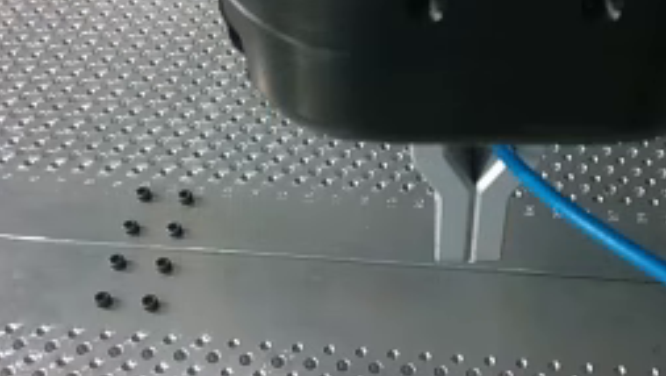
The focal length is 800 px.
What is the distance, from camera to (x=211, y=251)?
555mm

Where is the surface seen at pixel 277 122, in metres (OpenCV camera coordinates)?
(-0.043, -0.052, 0.638)

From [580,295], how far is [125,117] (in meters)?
0.37

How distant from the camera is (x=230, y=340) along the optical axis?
0.51 m

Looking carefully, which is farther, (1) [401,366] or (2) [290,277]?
(2) [290,277]

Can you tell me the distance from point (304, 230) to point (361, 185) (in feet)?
0.19

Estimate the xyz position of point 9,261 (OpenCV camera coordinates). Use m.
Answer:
(-0.215, 0.049, 0.559)

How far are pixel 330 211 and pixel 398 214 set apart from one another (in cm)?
4.9

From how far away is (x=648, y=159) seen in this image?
1.938 ft

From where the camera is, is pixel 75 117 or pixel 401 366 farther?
pixel 75 117

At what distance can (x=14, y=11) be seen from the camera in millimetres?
745

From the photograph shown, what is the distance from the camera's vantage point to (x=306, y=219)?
22.40 inches

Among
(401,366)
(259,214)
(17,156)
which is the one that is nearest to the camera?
(401,366)

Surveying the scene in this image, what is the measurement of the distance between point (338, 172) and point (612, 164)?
207mm

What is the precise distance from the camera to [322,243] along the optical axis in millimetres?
555

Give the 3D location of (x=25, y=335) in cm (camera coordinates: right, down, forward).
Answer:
(-19.0, 9.2, 51.9)

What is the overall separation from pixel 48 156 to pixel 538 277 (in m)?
0.37

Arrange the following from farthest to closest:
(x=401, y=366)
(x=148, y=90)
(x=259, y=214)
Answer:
(x=148, y=90) → (x=259, y=214) → (x=401, y=366)

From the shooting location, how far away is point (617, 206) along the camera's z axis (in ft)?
1.84

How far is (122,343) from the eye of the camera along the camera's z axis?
0.51m

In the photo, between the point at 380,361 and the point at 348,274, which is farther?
the point at 348,274

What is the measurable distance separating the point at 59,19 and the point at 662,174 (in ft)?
1.73

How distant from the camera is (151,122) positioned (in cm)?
64.4
